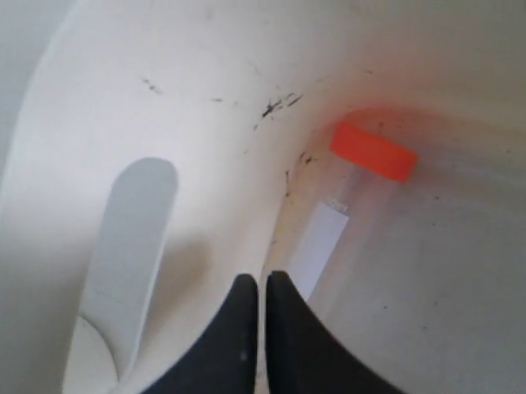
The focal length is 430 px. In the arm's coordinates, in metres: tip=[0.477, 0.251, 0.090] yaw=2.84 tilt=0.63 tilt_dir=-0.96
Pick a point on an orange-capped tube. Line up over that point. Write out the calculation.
Orange-capped tube: at (372, 151)
Going straight down, the gripper lands at: (353, 263)
Offset right in the image: about 0.014 m
Offset up in the image: about 0.049 m
Image right, in the arm's axes = (cos(yaw), sin(yaw)) = (cos(2.84), sin(2.84)) = (-0.955, 0.297)
Image up, in the arm's axes = (-sin(yaw), cos(yaw)) = (-0.297, -0.955)
Move = offset right * image right + offset up * image up = 0.014 * (-0.955, 0.297) + 0.049 * (-0.297, -0.955) = (-0.028, -0.043) m
Goal = tip + move = (0.477, 0.251) + (-0.028, -0.043) = (0.449, 0.208) m
Length of the move = sqrt((-0.028)^2 + (-0.043)^2) = 0.051 m
Already lined up (within 0.02 m)? 0.051 >= 0.02, so no
